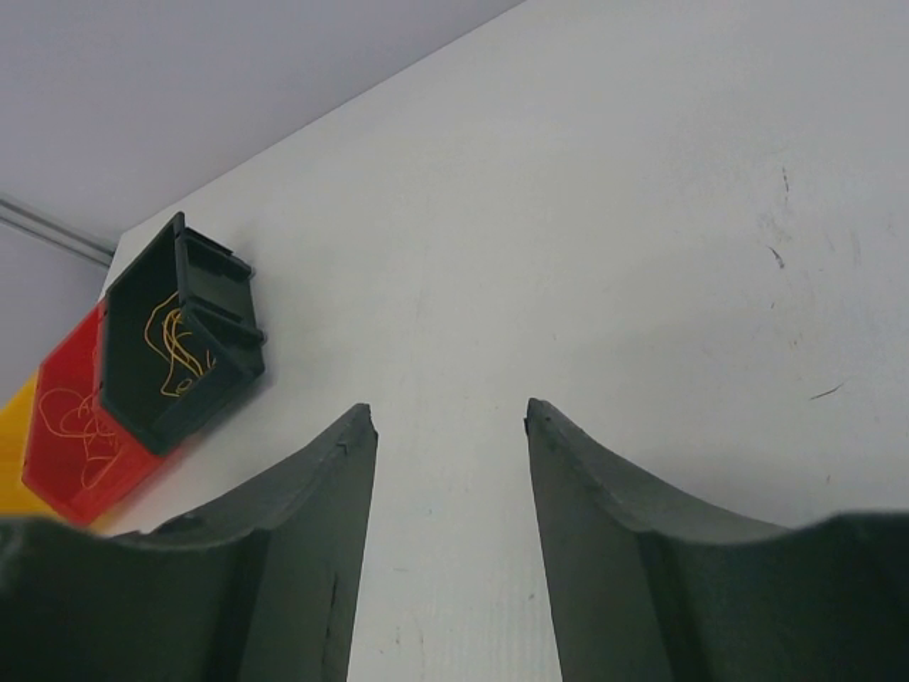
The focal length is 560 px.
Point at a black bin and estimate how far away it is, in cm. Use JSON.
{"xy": [168, 358], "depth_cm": 50.9}
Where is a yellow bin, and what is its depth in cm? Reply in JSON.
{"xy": [17, 500], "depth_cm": 57.6}
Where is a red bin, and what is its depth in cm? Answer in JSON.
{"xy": [83, 461], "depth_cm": 50.8}
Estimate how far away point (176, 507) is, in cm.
47.1
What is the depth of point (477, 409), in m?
0.328
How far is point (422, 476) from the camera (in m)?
0.333
